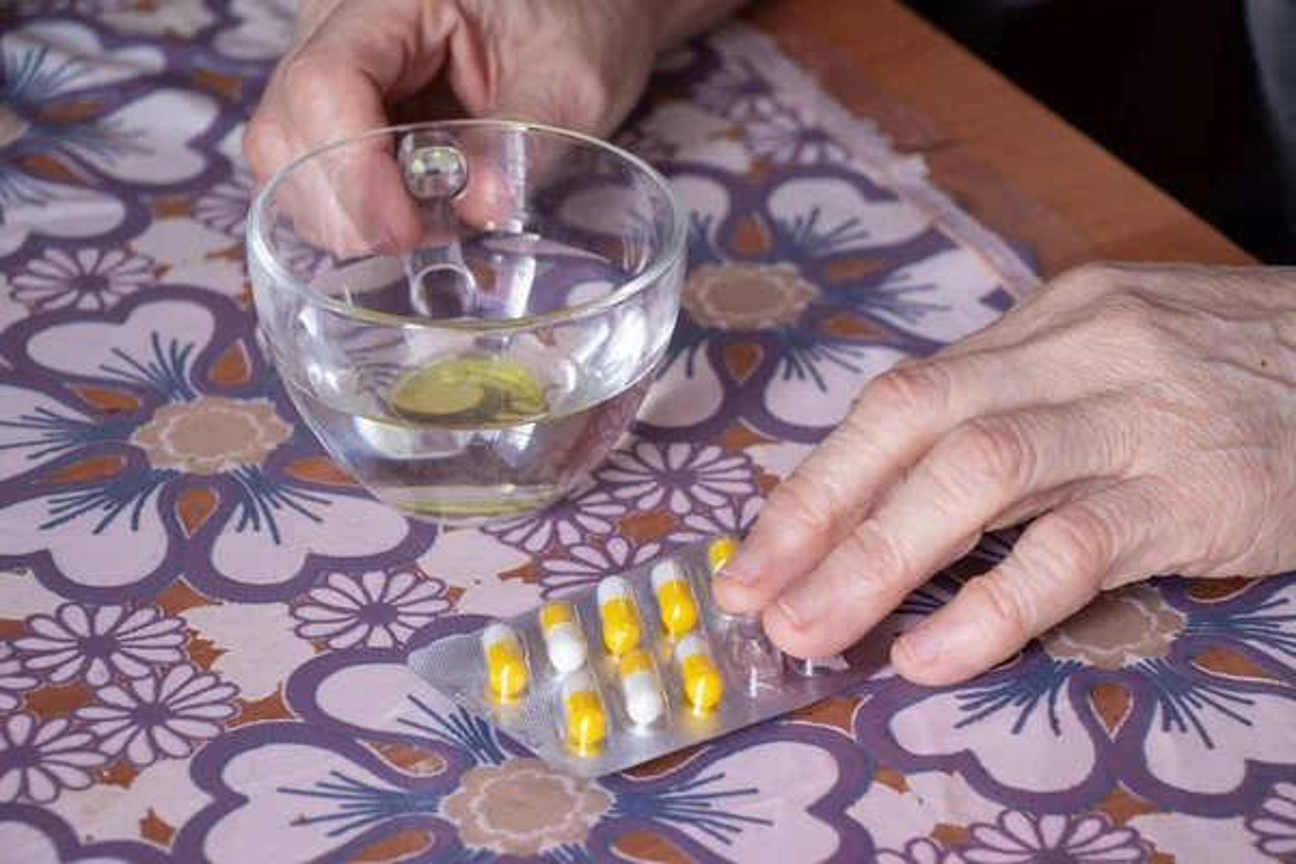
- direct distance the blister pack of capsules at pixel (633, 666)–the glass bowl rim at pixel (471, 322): 8 centimeters
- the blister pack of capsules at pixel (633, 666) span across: 4 centimeters
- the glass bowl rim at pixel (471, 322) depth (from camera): 50 centimeters
